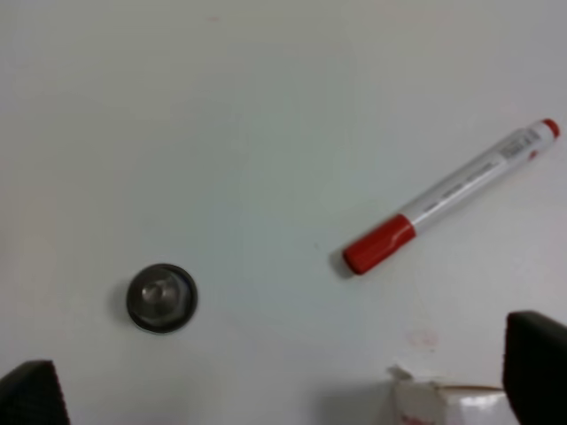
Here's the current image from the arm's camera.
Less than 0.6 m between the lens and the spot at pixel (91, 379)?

yes

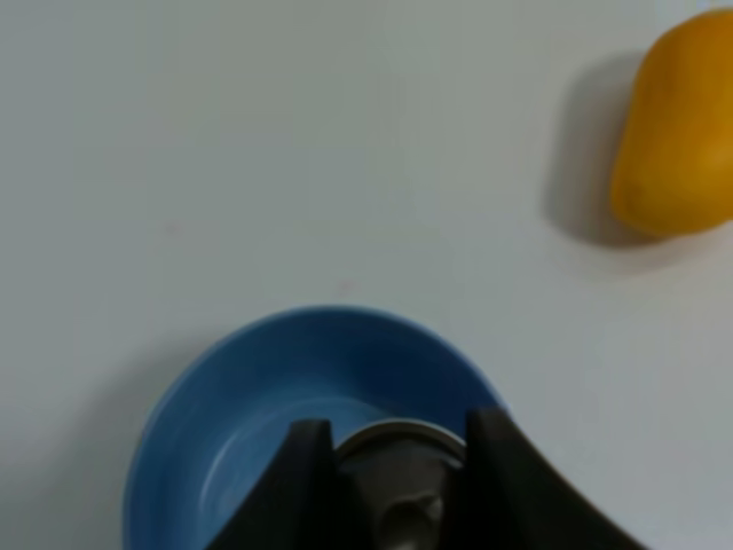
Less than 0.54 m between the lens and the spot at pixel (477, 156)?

yes

